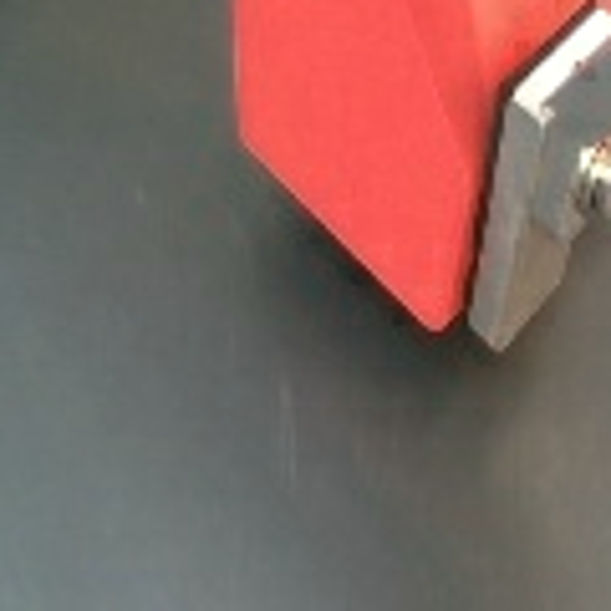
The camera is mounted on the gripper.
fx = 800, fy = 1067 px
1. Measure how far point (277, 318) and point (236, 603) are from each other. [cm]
roughly 4.5cm
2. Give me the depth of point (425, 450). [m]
roughly 0.141m
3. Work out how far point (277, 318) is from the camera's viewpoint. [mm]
roughly 158mm
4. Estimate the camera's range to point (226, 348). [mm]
roughly 155mm
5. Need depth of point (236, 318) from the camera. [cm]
roughly 15.8cm
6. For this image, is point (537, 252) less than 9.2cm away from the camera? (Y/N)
N
